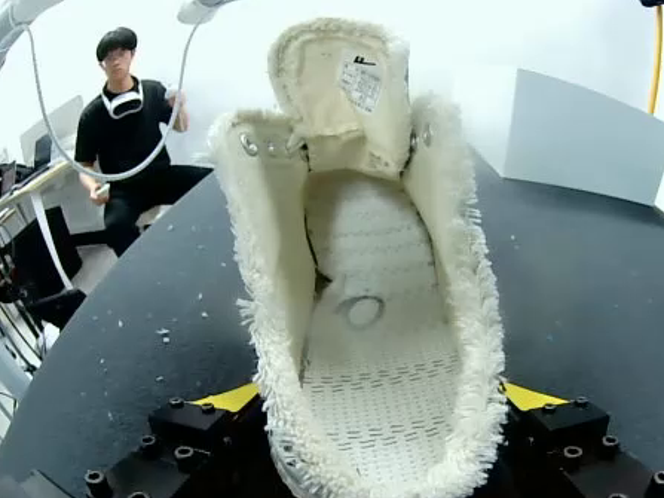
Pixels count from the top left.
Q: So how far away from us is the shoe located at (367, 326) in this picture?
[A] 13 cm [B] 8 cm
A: [A]
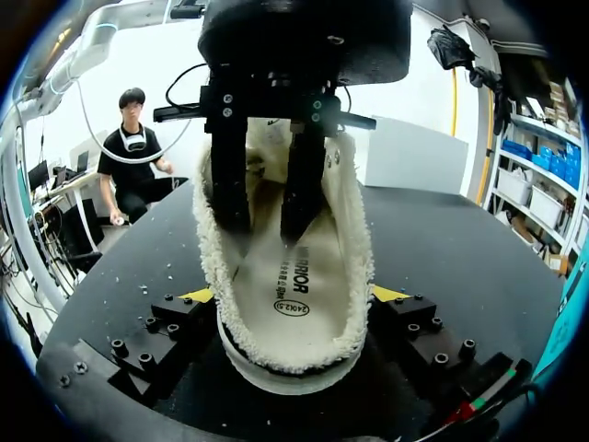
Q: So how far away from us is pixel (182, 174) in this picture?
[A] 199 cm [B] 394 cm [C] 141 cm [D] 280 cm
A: [C]
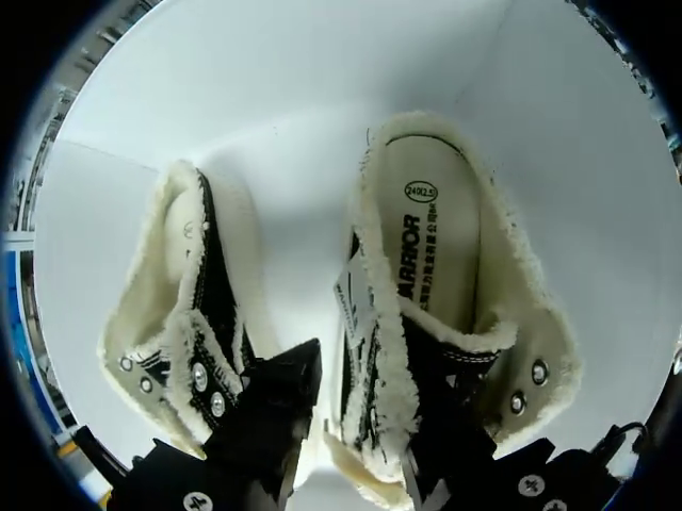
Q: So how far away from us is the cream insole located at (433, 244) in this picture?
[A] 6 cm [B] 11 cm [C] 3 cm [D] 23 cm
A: [B]
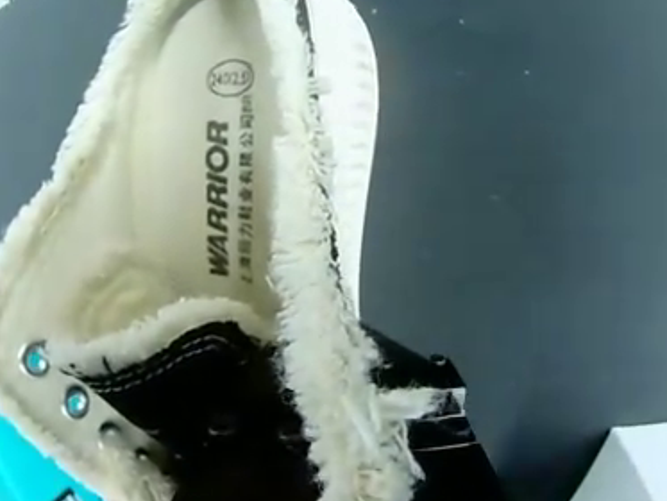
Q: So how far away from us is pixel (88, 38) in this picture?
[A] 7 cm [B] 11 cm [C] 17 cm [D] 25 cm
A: [D]
